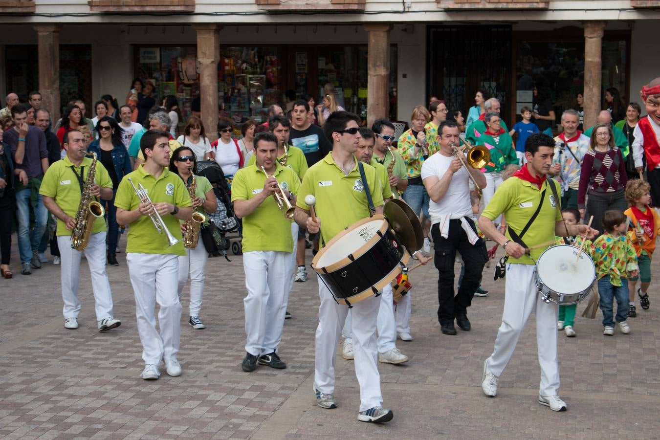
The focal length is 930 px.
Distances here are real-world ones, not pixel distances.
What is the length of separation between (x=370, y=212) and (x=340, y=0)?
13.7 meters

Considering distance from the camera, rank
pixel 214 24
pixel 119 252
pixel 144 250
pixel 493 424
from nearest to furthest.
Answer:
pixel 493 424 < pixel 144 250 < pixel 119 252 < pixel 214 24

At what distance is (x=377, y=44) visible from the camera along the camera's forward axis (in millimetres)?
19891

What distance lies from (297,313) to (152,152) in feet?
9.39

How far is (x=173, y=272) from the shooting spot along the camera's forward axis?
7.43 meters

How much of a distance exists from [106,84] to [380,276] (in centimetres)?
1883

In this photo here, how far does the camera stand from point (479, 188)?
8734 mm

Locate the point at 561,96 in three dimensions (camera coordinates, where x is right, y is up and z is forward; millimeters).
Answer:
(5470, 2911, 21969)

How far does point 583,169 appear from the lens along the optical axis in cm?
1066

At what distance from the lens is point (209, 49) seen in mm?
20391

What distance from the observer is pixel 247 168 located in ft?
25.6

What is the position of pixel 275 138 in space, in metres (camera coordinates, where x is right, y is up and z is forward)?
(-0.45, 0.69, 7.82)

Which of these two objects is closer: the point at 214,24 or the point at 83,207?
the point at 83,207

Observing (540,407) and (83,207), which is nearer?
(540,407)

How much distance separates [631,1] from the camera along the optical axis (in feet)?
61.2

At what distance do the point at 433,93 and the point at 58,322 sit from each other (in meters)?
14.6

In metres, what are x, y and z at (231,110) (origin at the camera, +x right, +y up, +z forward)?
(-2.49, 2.77, 23.52)

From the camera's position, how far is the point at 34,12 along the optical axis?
20.8 m

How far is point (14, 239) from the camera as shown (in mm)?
14625

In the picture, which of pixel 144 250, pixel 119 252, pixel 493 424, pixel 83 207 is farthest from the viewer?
pixel 119 252

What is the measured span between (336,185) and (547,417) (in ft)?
7.12

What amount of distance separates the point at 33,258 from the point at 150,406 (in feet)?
21.2
